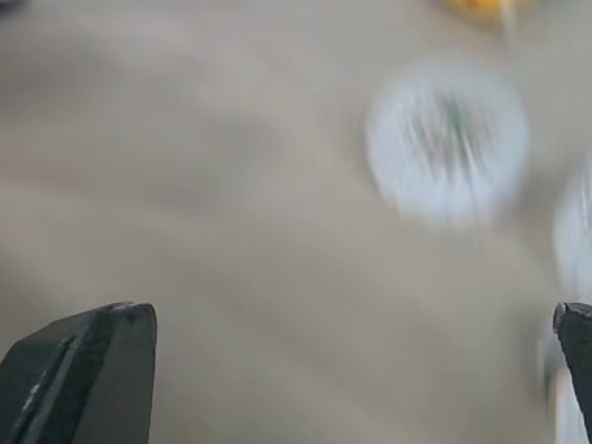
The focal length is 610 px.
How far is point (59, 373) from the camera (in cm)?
7.0
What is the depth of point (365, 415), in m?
0.167
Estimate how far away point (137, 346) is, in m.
0.091
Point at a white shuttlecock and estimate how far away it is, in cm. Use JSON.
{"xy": [448, 132], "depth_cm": 26.9}
